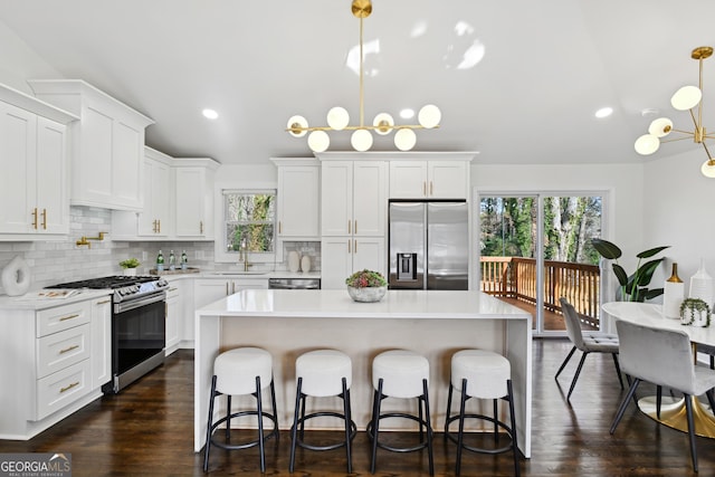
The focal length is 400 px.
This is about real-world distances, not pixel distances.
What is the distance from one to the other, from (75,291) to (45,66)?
2121 millimetres

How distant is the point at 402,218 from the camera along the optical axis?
449cm

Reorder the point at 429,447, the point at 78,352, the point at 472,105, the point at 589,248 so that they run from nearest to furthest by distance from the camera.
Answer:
the point at 429,447
the point at 78,352
the point at 472,105
the point at 589,248

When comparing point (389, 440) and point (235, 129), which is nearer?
point (389, 440)

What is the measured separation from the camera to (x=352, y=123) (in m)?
4.27

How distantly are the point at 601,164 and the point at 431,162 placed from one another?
2370mm

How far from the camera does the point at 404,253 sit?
448 cm

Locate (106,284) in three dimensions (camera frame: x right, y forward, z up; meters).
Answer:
(-2.24, 3.54, -0.41)

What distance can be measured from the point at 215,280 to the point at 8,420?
229 centimetres

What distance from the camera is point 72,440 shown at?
2.57m

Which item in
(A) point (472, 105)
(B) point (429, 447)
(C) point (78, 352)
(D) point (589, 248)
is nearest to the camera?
(B) point (429, 447)

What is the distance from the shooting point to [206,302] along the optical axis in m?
4.70

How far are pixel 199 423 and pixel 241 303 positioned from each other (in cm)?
76

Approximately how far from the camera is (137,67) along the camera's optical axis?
3666 mm

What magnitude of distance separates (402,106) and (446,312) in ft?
8.27

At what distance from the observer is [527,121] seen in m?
4.35

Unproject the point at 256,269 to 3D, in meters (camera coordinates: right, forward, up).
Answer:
(-1.37, 5.36, -0.42)

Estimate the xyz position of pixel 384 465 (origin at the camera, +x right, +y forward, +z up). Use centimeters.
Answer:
(16, 232, -132)

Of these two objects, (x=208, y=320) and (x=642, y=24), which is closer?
(x=208, y=320)

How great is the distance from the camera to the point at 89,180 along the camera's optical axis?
3.44 metres

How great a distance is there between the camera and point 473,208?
5.29m

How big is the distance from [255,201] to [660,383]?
4662mm
